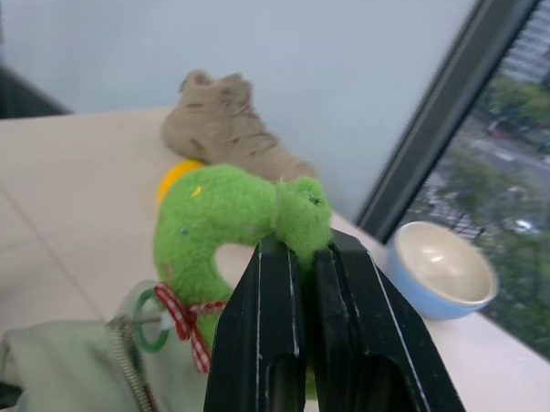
the blue-and-white bowl @ (440, 271) depth value = 47.0 cm
range to the spot at (184, 207) = 10.9 cm
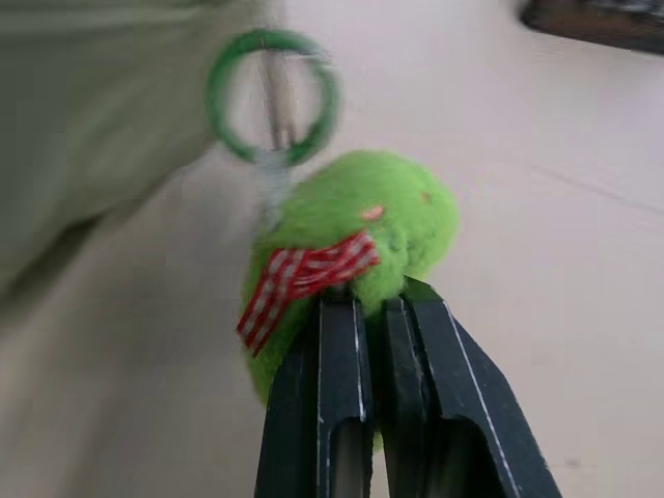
the green plush keychain @ (352, 233) depth value = 8.0 cm
range to the spot at (284, 349) = 8.2 cm
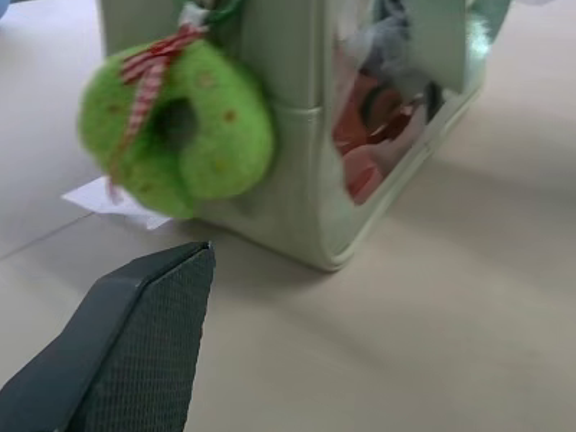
the spot at (251, 22) depth value = 18.7 cm
range to the spot at (501, 150) = 31.3 cm
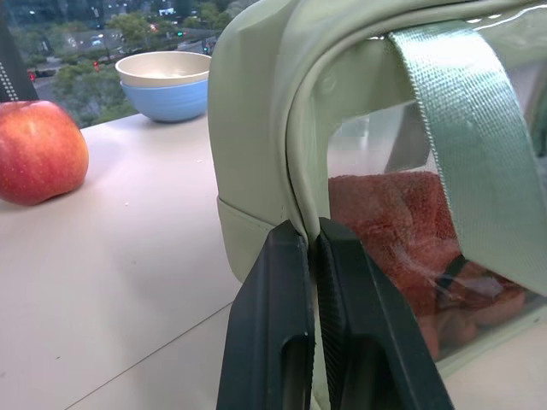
the spot at (34, 143) depth value = 27.8 cm
range to the spot at (514, 330) = 17.1 cm
